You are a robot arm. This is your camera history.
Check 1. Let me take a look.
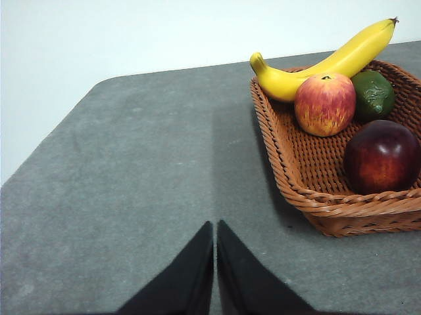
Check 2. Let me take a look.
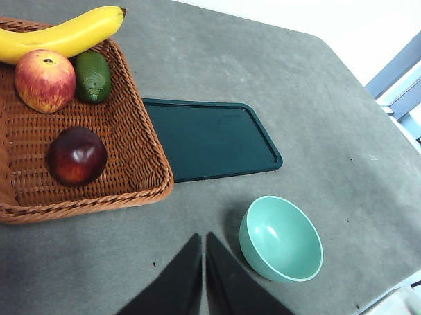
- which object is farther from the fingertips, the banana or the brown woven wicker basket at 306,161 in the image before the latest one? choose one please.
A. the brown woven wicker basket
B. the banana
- B.
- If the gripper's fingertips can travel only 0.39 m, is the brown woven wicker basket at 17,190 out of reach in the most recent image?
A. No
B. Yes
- A.
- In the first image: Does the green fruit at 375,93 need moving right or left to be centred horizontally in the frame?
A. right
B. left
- B.
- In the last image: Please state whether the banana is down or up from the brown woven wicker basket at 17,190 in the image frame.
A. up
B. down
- A.
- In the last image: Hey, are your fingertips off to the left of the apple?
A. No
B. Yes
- A.
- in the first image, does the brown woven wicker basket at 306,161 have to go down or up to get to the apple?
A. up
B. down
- A.
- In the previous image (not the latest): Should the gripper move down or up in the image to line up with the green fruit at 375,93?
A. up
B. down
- A.
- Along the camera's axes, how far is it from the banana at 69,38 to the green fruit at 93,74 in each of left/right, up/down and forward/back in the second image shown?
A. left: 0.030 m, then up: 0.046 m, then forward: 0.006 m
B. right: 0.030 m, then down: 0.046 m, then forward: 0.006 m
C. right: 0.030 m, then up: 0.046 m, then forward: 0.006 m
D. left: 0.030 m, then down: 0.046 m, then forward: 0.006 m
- B.
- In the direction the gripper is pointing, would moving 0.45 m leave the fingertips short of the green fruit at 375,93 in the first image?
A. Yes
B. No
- B.
